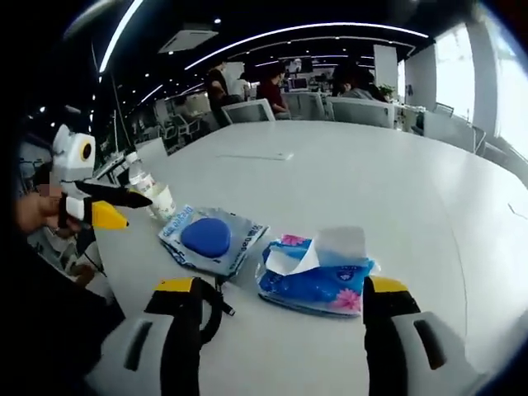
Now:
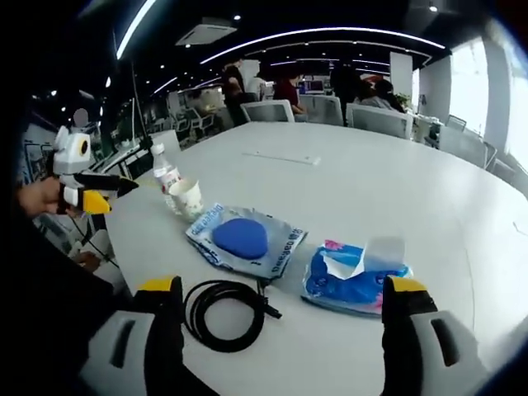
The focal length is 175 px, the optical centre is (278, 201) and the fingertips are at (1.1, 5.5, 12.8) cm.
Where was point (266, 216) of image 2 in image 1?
[229, 214]
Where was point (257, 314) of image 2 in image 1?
[214, 312]
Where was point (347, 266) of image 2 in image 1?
[295, 260]
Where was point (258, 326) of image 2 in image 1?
[215, 324]
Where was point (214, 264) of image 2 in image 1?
[181, 263]
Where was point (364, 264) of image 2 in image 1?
[318, 258]
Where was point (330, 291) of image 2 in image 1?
[285, 288]
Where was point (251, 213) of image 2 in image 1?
[216, 212]
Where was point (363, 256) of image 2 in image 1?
[313, 248]
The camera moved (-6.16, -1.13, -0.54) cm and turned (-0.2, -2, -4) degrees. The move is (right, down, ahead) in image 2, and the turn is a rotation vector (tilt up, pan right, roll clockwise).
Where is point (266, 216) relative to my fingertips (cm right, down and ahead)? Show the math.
Same point in image 1: (229, 214)
Lens distortion: small
With the camera's turn undone = (229, 214) rotated by (0.2, 2, 4) degrees = (235, 210)
Shift in x = 235 - 266 = -31 px
Pixels from centre = 235 - 278 = -43 px
Depth = (focal length * move right - pixels from centre * move ahead) / shift = (175 * (-6.16) - (-43) * (-0.54)) / (-31) = (-1078 - 23.22) / (-31) = -1101.22 / (-31) = 35.5 cm
Right of the camera = (x - centre x) * depth / focal length = (266 - 278) * 35.5 / 175 = -2.4 cm
Down from the camera = (y - centre y) * depth / focal length = (216 - 201) * 35.5 / 175 = 3.0 cm
Offset = (right, down, depth) - fingertips = (-2.4, 3.0, 35.5) - (1.1, 5.5, 12.8) = (-3.5, -2.5, 22.7) cm
Between the fingers? no
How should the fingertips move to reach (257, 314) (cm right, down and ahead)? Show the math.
Same point in image 1: (214, 312)
Lens distortion: too large to triangulate
Depth by eye ~ 20.0 cm
Right of the camera ~ -2.8 cm
Down from the camera ~ 15.4 cm
Offset = (right, down, depth) - fingertips = (-2.8, 15.4, 20.0) - (1.1, 5.5, 12.8) = (-3.9, 9.9, 7.2) cm
Between the fingers? no
